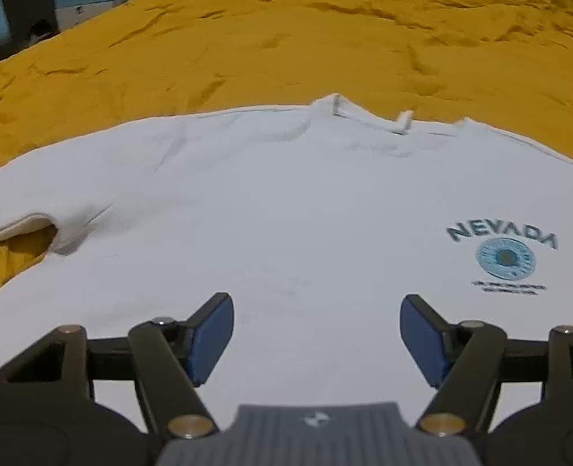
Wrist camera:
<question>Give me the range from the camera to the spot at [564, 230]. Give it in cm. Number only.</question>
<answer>32.7</answer>
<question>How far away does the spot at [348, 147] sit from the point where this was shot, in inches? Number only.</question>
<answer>17.3</answer>
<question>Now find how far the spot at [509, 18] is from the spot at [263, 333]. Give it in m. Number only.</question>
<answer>0.921</answer>
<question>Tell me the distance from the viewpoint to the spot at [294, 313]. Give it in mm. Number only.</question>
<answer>268</answer>
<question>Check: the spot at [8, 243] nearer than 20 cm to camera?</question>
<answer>no</answer>
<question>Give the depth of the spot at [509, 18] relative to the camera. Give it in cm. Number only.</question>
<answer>79.4</answer>
